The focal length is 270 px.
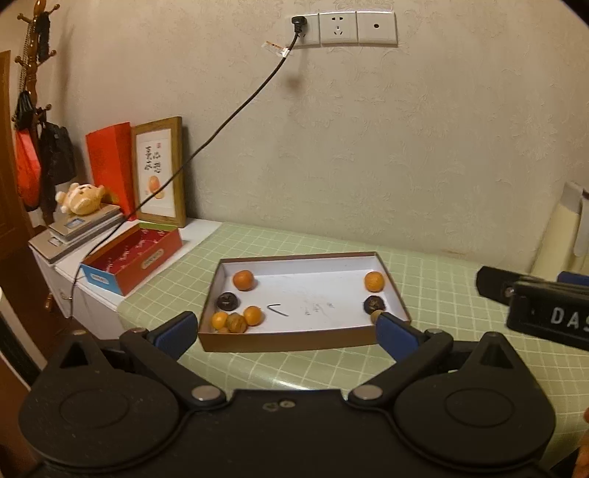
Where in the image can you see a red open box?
(136,257)

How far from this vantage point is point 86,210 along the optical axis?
2.606 feet

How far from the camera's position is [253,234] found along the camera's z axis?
2.436ft

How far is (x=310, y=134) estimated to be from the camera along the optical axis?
62.0 centimetres

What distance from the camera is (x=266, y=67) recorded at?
570mm

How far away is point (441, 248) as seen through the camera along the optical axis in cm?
61.6

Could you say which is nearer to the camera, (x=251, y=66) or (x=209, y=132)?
(x=251, y=66)

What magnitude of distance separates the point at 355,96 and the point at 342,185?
8.70 inches

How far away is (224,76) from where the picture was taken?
24.30 inches

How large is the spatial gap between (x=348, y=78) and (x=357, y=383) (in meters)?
0.598

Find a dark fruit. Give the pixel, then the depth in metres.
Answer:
[226,301], 0.475 metres

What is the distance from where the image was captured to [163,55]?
2.096 feet

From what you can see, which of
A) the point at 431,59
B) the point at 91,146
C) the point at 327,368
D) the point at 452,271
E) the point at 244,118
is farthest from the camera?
the point at 91,146

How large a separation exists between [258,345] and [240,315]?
0.064 meters

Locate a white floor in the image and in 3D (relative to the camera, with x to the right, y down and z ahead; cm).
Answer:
[305,290], at (2.9, 8.1, 52.5)

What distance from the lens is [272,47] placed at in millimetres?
484

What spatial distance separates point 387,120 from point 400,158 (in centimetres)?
9.2

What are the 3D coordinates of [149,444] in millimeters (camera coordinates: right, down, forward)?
(-28, 39, 38)

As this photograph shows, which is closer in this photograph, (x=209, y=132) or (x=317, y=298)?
(x=317, y=298)

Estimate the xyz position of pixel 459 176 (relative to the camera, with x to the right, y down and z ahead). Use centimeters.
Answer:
(38.6, -16.5, 52.2)

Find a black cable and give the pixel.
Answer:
(220,128)
